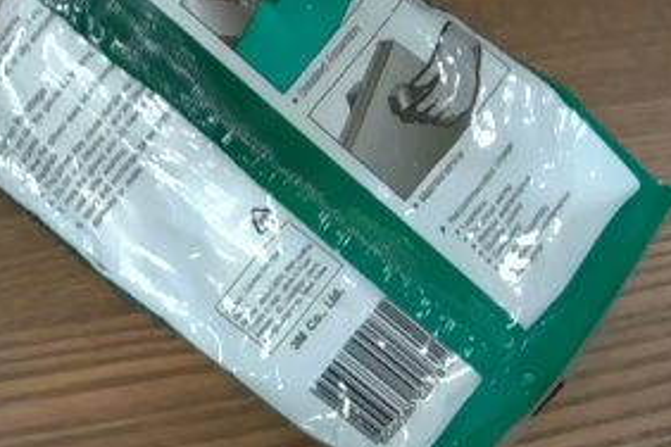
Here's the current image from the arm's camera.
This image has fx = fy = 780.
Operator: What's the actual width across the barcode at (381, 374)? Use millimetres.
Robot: 36 mm
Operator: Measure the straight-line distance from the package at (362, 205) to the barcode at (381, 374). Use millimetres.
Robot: 51 mm
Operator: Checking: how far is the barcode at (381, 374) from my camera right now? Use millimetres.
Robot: 231 mm
